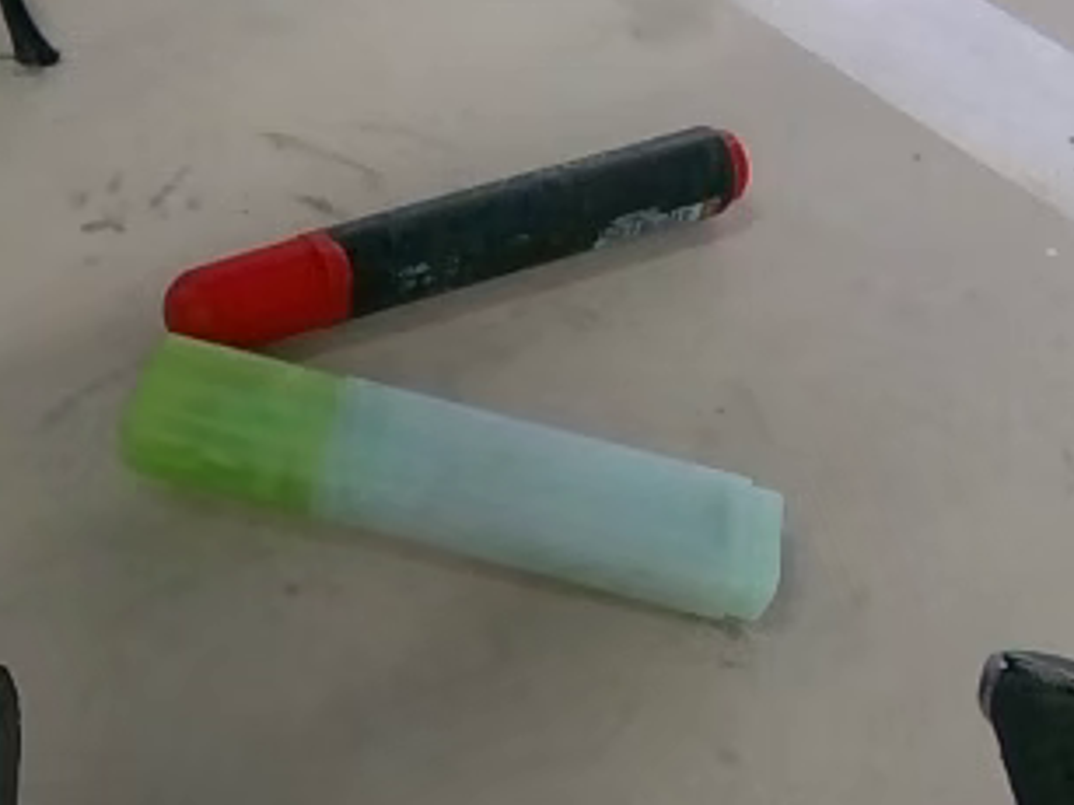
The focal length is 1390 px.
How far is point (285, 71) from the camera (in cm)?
27.3
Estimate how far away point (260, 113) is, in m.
0.27
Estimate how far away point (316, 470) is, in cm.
19.9
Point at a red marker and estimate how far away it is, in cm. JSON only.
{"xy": [316, 278], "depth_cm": 21.9}
